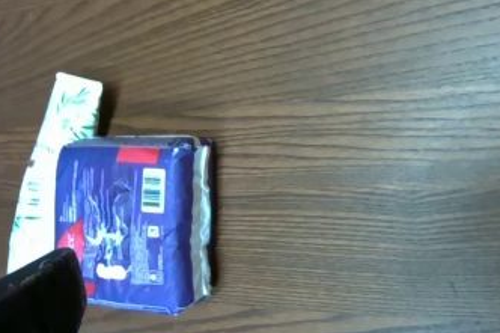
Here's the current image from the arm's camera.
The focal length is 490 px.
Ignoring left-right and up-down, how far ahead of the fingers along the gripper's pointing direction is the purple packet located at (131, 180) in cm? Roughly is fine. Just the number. 24
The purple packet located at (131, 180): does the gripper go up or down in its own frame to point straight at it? down
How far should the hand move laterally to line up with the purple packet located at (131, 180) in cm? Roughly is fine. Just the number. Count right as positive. -14
